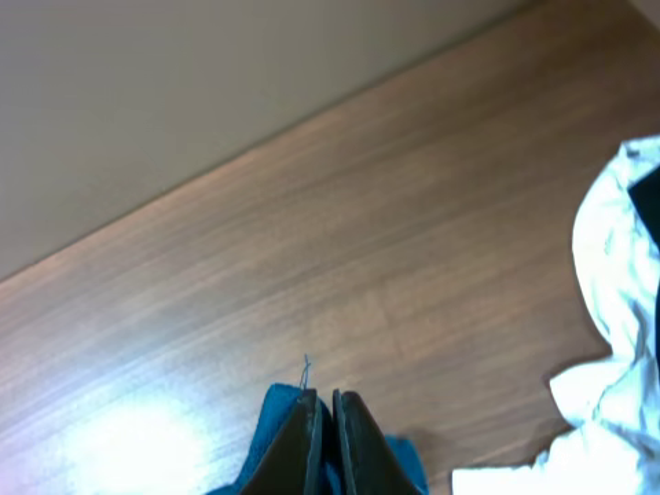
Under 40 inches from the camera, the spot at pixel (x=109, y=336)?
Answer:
Yep
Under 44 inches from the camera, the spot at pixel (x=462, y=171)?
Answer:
Yep
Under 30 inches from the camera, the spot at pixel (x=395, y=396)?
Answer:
Yep
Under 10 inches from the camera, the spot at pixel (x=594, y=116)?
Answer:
Nope
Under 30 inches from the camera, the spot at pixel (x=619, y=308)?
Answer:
Yep
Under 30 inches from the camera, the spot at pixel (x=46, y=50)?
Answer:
Yep
